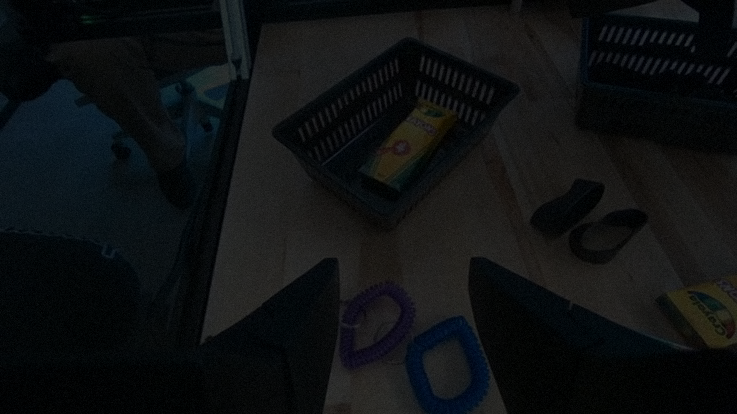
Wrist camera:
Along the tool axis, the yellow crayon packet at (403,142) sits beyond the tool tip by 21 cm.
